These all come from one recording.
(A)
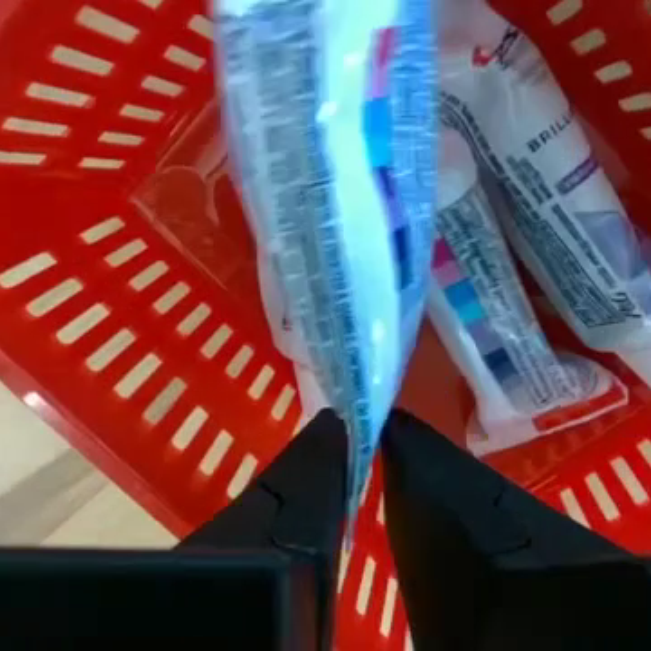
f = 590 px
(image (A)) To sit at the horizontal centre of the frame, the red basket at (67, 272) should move right.
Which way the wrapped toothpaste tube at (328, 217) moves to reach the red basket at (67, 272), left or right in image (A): left.
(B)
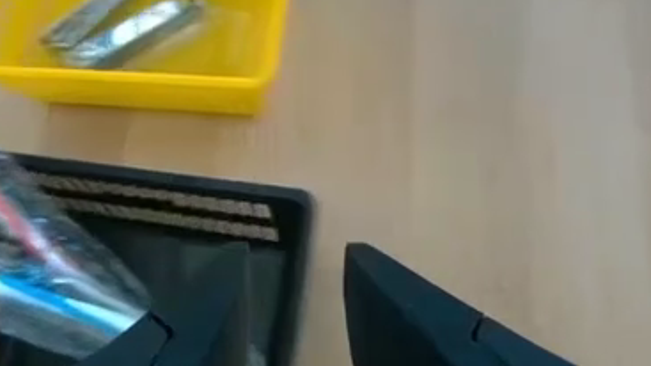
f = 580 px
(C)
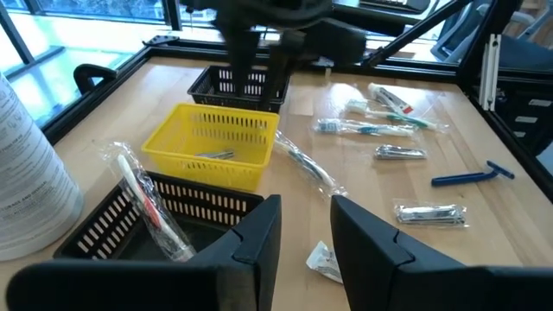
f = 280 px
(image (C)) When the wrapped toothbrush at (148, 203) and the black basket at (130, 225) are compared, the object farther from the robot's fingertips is the black basket.
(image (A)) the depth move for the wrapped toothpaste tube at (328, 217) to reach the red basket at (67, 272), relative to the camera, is farther
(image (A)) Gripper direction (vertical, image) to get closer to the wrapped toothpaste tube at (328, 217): up.
